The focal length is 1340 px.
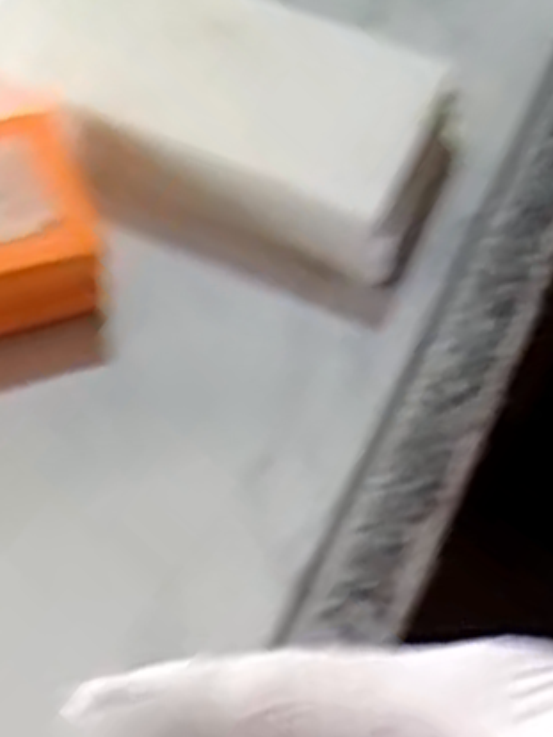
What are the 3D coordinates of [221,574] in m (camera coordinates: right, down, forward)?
(-0.015, 0.054, 0.359)

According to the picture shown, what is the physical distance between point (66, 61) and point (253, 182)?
0.235 ft

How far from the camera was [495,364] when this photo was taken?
1.414ft

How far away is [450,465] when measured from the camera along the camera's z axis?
1.328 feet

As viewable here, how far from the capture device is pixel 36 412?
1.249ft

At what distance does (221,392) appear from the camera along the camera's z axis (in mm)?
391

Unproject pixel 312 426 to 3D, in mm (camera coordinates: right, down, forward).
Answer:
(10, 16, 388)

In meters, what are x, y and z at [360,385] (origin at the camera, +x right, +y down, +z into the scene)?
(0.024, 0.005, 0.398)

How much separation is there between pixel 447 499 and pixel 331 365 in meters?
0.052

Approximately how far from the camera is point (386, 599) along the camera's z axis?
377 millimetres

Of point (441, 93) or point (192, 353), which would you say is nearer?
point (192, 353)

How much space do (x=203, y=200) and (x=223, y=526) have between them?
0.106 meters

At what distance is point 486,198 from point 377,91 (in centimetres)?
5.3

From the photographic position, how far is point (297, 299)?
41.0 centimetres

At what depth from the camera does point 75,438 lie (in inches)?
14.85

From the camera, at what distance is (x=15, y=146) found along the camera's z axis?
39.7 centimetres

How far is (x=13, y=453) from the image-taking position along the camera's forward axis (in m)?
0.372

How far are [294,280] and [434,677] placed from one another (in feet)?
0.530

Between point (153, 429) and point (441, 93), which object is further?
point (441, 93)

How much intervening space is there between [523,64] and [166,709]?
306mm
